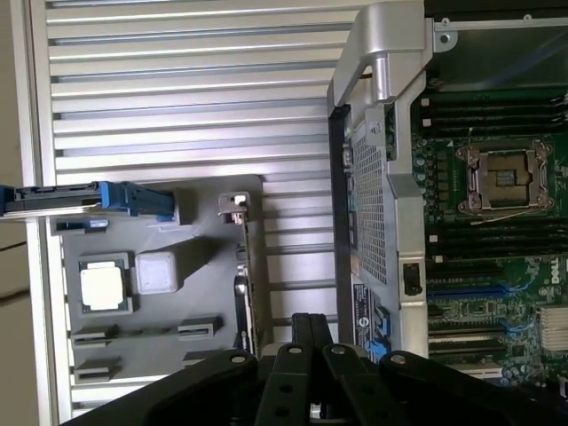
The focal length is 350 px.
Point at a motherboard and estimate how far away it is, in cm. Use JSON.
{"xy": [490, 150], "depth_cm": 35.4}
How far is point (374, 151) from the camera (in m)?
0.25
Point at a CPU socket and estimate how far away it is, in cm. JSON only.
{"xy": [508, 184], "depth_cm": 35.5}
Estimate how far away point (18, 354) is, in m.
1.25
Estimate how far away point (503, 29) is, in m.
0.21
